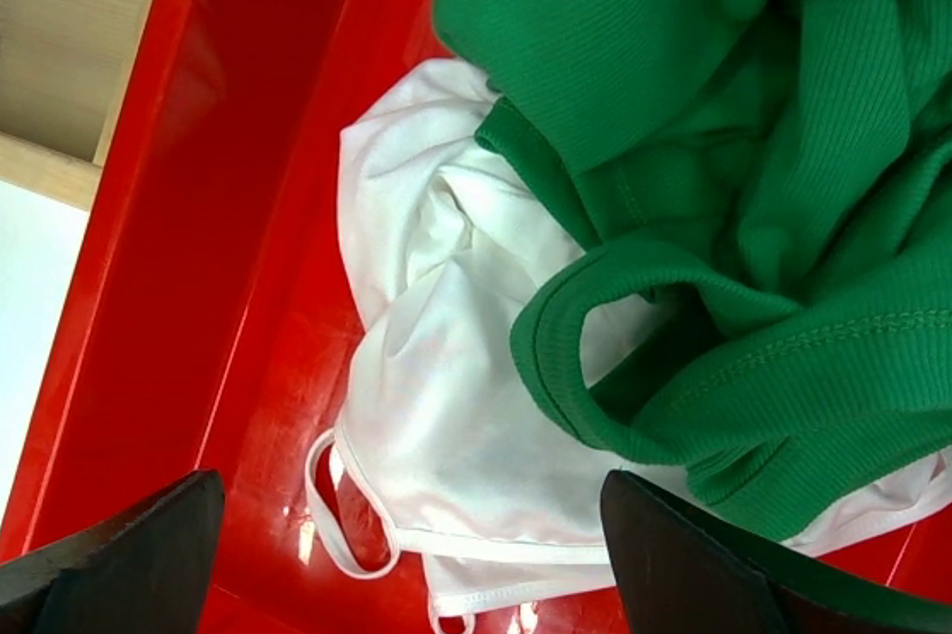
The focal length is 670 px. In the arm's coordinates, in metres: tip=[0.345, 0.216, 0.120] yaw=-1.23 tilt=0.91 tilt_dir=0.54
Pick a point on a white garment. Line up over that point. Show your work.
White garment: pixel (473, 483)
Where the gripper would land: (464, 464)
Error right in the picture ≈ 0.002 m
Error up in the picture ≈ -0.006 m
Picture right, in the arm's axes = (cos(yaw), sin(yaw)) = (cos(-1.23), sin(-1.23)) = (0.334, -0.942)
Picture up, in the arm's axes = (-sin(yaw), cos(yaw)) = (0.942, 0.334)
Move = error right * picture right + error up * picture up = 0.002 * (0.334, -0.942) + (-0.006) * (0.942, 0.334) = (-0.005, -0.004) m
New position = tip + move = (0.345, 0.216) + (-0.005, -0.004) = (0.340, 0.212) m
Distance to move = sqrt((-0.005)^2 + (-0.004)^2) = 0.006 m
Lined up to begin with (within 0.02 m)? 0.006 < 0.02, so yes
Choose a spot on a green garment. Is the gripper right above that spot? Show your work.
Green garment: pixel (743, 145)
Where the gripper would land: (464, 464)
Error right in the picture ≈ 0.083 m
Error up in the picture ≈ 0.094 m
Picture right, in the arm's axes = (cos(yaw), sin(yaw)) = (cos(-1.23), sin(-1.23)) = (0.334, -0.942)
Picture up, in the arm's axes = (-sin(yaw), cos(yaw)) = (0.942, 0.334)
Move = error right * picture right + error up * picture up = 0.083 * (0.334, -0.942) + 0.094 * (0.942, 0.334) = (0.116, -0.047) m
New position = tip + move = (0.345, 0.216) + (0.116, -0.047) = (0.461, 0.169) m
Distance to move = sqrt(0.116^2 + (-0.047)^2) = 0.125 m
Lined up (within 0.02 m)? 0.125 >= 0.02, so no
